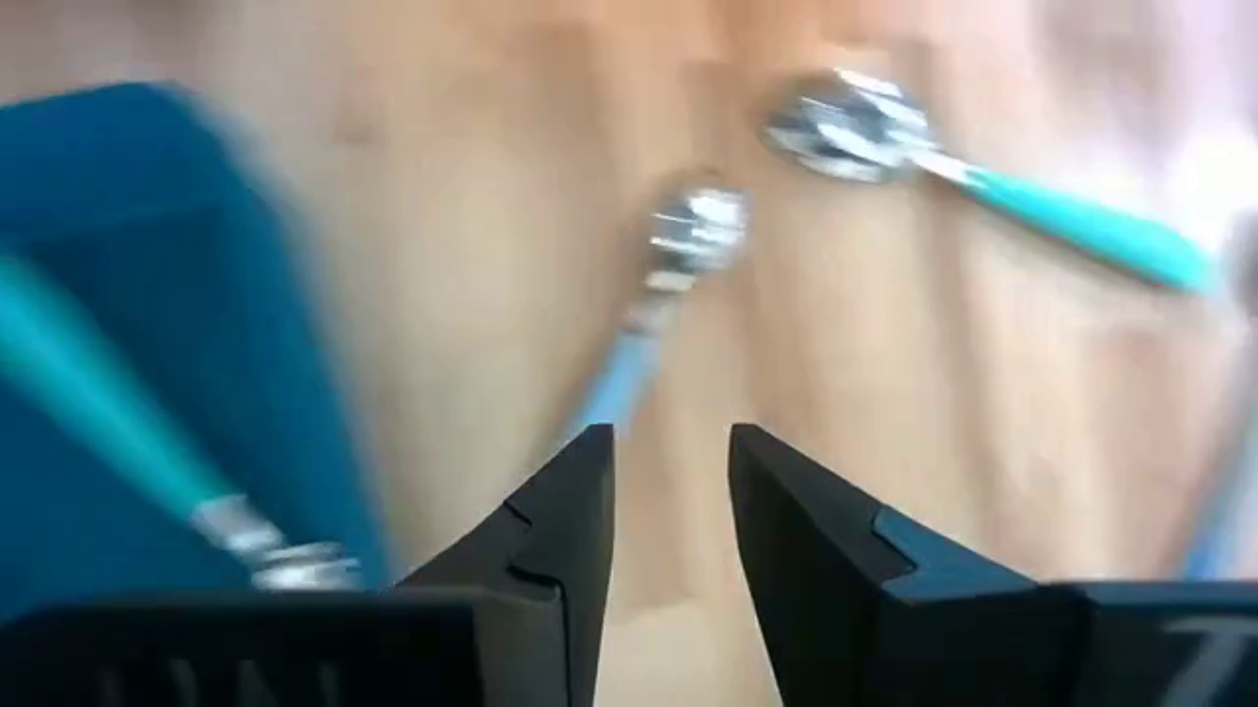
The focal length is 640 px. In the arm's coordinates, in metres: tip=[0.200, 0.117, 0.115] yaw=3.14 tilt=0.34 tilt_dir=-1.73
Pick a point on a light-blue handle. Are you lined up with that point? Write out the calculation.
Light-blue handle: at (1133, 242)
Spot straight below the gripper: (637, 393)
Offset right in the image ≈ 0.204 m
Offset up in the image ≈ 0.059 m
Image right, in the arm's axes = (cos(yaw), sin(yaw)) = (cos(3.14), sin(3.14)) = (-1.000, 0.002)
Image up, in the arm's axes = (-sin(yaw), cos(yaw)) = (-0.002, -1.000)
Move = offset right × image right + offset up × image up = 0.204 × (-1.000, 0.002) + 0.059 × (-0.002, -1.000) = (-0.204, -0.059) m
New position = tip + move = (0.200, 0.117) + (-0.204, -0.059) = (-0.004, 0.058) m
Length of the move = √((-0.204)² + (-0.059)²) = 0.212 m
Lined up (within 0.02 m)? 0.212 ≥ 0.02, so no
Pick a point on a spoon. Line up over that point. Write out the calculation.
Spoon: at (850, 126)
Spot straight below the gripper: (637, 393)
Offset right in the image ≈ 0.081 m
Offset up in the image ≈ 0.101 m
Image right, in the arm's axes = (cos(yaw), sin(yaw)) = (cos(3.14), sin(3.14)) = (-1.000, 0.002)
Image up, in the arm's axes = (-sin(yaw), cos(yaw)) = (-0.002, -1.000)
Move = offset right × image right + offset up × image up = 0.081 × (-1.000, 0.002) + 0.101 × (-0.002, -1.000) = (-0.081, -0.101) m
New position = tip + move = (0.200, 0.117) + (-0.081, -0.101) = (0.119, 0.016) m
Length of the move = √((-0.081)² + (-0.101)²) = 0.129 m
Lined up before moving (within 0.02 m)? 0.129 ≥ 0.02, so no
